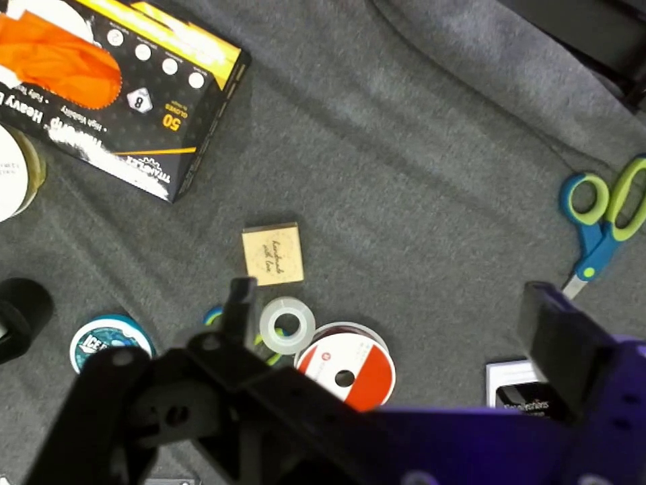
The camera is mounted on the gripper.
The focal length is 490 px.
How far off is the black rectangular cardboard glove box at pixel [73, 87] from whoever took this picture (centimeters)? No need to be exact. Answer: 35 centimeters
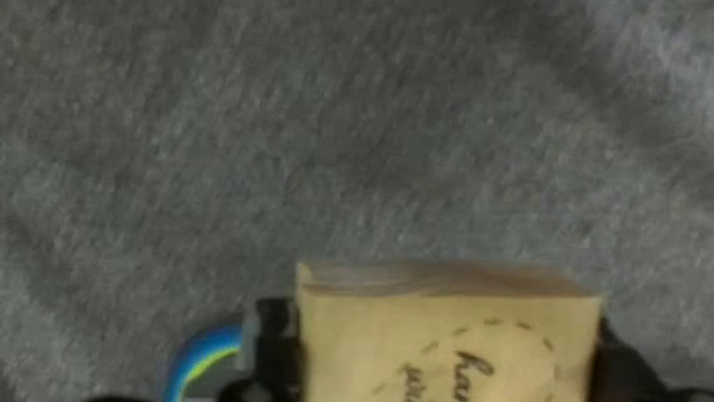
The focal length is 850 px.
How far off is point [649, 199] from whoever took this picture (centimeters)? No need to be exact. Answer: 24 centimeters
